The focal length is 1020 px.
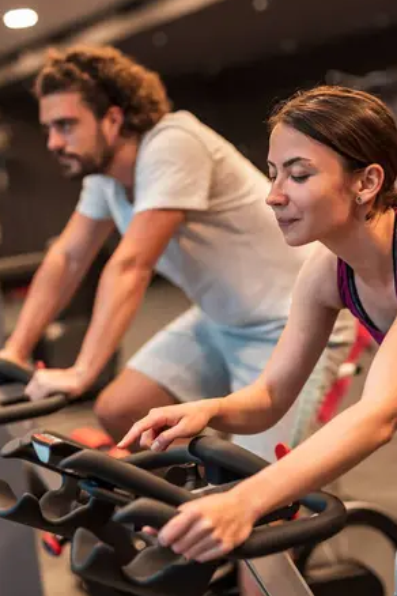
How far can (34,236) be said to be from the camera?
15.0 meters

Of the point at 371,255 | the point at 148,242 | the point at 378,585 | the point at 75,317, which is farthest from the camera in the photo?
the point at 75,317

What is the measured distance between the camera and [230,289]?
98.5 inches

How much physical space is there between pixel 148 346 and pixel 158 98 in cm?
65

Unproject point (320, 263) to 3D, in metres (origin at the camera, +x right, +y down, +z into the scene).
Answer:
(0.20, -0.06, 1.71)

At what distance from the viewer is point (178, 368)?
8.64 feet

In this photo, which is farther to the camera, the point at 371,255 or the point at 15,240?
the point at 15,240

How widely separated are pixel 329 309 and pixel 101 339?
0.66 m

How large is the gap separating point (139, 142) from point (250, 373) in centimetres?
63

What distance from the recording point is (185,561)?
1158mm

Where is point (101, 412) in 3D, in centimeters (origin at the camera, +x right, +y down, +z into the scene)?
(-25, 29, 260)

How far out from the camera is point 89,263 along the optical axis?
9.28 feet

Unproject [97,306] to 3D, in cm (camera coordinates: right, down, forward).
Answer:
(-23, 2, 232)

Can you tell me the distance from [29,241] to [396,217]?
541 inches

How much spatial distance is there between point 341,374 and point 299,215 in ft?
4.64

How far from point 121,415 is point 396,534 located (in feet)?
2.74

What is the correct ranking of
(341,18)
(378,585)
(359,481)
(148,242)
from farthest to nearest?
(341,18), (359,481), (378,585), (148,242)

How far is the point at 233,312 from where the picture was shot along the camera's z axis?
2.52 meters

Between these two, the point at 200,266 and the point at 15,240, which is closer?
the point at 200,266

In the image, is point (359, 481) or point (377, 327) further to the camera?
point (359, 481)

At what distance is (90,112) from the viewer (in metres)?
2.44

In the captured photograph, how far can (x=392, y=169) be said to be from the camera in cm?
156

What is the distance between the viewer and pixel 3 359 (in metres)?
2.35
